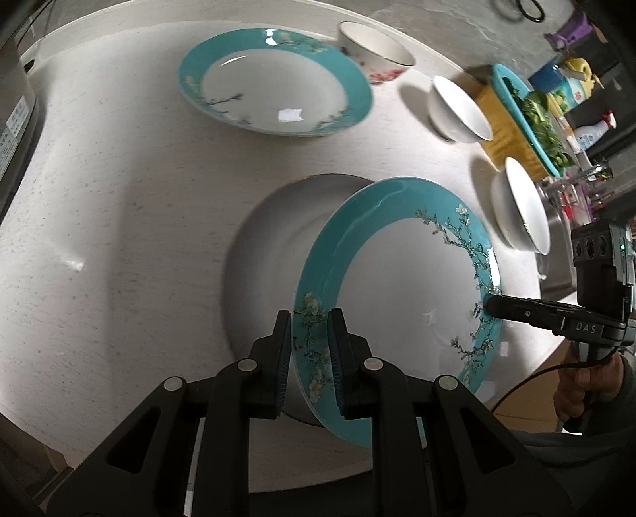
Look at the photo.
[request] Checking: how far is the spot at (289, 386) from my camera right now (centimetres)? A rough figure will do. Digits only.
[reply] 17
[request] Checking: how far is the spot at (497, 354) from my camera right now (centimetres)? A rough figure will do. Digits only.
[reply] 25
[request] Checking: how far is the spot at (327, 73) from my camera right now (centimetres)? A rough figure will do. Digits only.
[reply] 28
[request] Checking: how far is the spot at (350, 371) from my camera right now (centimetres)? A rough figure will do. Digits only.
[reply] 8
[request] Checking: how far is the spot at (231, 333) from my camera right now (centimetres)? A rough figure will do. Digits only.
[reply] 17
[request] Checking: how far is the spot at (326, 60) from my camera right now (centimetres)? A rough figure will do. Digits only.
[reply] 28
